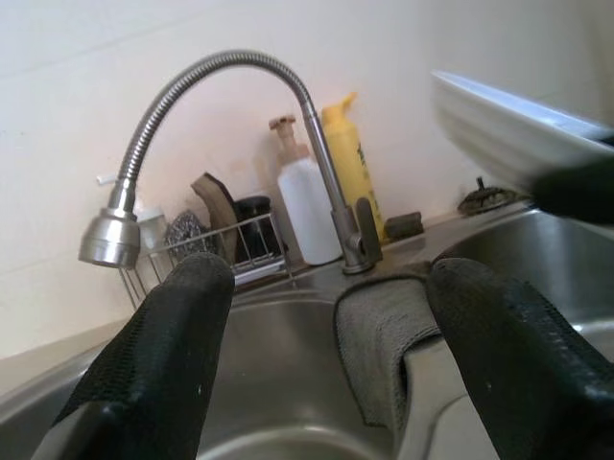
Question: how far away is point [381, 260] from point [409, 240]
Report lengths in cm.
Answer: Around 9.1 cm.

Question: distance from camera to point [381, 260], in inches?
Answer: Around 16.7 in.

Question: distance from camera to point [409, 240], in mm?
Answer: Around 498 mm.

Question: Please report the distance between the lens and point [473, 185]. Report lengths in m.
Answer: Around 0.560 m.

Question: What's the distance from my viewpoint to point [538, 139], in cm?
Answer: Around 17.0 cm.

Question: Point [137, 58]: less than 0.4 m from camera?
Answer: No.

